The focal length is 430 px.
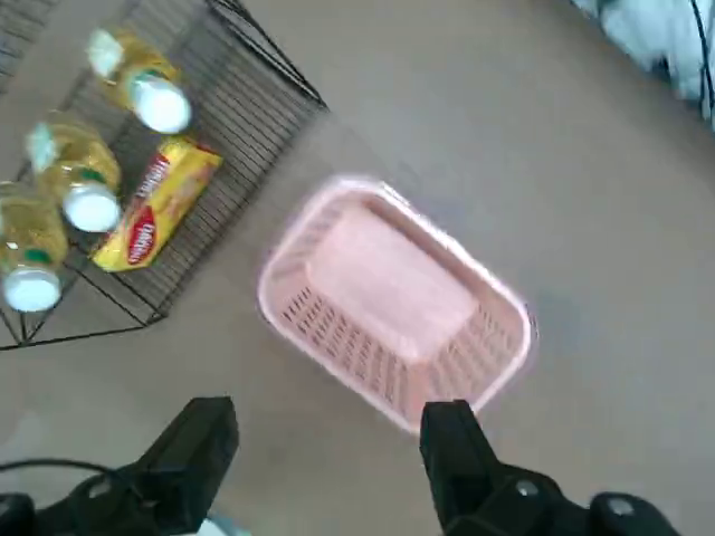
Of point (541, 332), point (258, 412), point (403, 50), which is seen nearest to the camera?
point (403, 50)

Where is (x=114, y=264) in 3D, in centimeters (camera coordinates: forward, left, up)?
(55.8, 32.0, 1.1)

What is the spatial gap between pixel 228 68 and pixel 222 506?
2.223ft

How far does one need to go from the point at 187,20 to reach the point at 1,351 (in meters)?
0.584

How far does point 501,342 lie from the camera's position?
1.678ft

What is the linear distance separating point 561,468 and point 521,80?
578 mm

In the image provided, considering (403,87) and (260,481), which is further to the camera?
(260,481)

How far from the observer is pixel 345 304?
63.6 centimetres

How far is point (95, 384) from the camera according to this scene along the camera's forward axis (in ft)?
2.235

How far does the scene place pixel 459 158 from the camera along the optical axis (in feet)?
1.979

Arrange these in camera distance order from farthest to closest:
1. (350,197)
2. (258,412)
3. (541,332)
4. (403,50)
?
1. (258,412)
2. (541,332)
3. (403,50)
4. (350,197)

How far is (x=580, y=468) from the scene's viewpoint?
66.2 cm

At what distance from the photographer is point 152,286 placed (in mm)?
649

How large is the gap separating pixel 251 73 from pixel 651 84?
21.46 inches

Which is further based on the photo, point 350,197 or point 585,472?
point 585,472

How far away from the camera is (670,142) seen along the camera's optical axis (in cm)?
58.6

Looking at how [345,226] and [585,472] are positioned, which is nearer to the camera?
[345,226]

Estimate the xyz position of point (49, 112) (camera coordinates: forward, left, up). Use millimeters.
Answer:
(621, 451, 233)

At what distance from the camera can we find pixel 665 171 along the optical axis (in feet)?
1.942

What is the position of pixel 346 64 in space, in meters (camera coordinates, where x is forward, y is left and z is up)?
(0.592, 0.019, 0.287)

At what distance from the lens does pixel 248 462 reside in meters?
0.688

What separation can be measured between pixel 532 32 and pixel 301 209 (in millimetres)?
395

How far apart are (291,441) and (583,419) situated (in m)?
0.451
